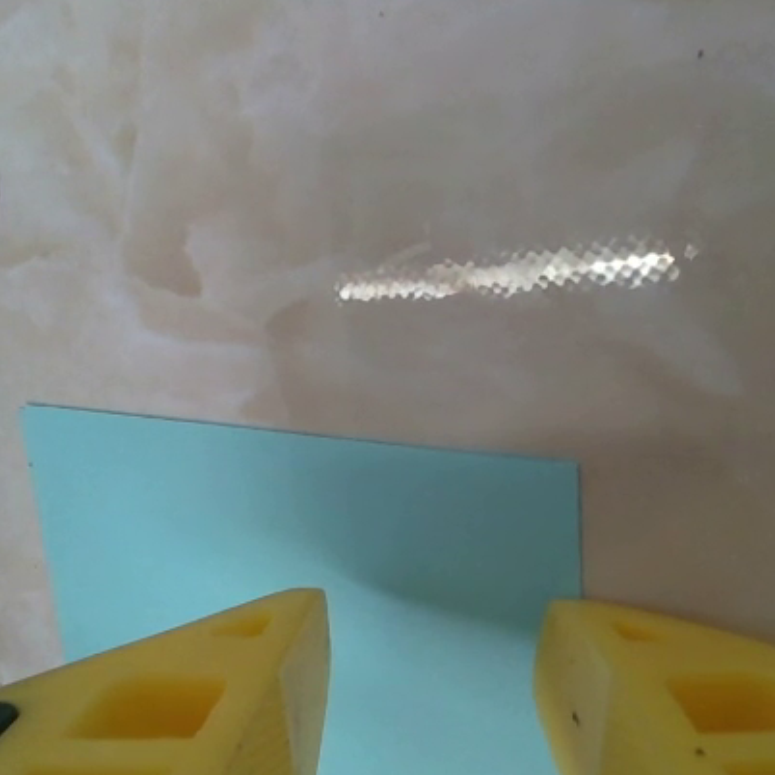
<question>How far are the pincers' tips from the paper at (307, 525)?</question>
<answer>1.0 inches.</answer>
